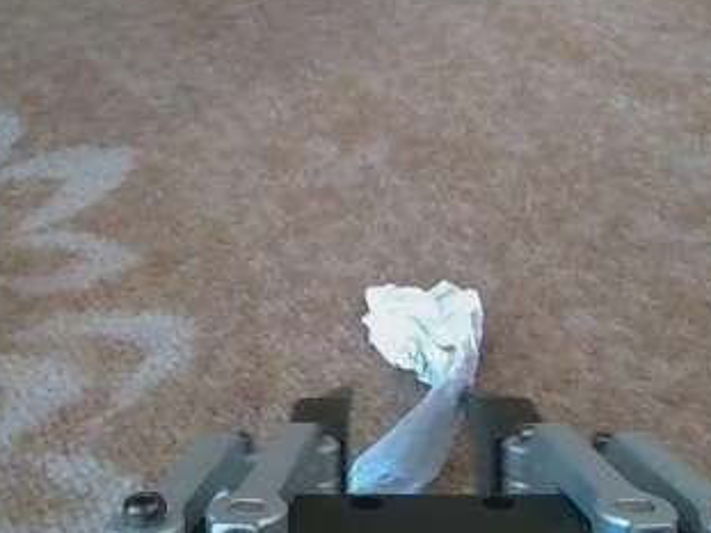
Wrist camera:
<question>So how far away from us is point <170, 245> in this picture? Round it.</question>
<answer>30 centimetres.</answer>
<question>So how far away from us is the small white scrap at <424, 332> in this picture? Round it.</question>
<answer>26 centimetres.</answer>
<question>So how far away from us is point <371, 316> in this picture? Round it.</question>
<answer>27 centimetres.</answer>
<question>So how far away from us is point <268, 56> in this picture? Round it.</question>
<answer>40 centimetres.</answer>
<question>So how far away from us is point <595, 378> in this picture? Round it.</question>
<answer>26 centimetres.</answer>
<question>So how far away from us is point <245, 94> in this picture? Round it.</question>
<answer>37 centimetres.</answer>
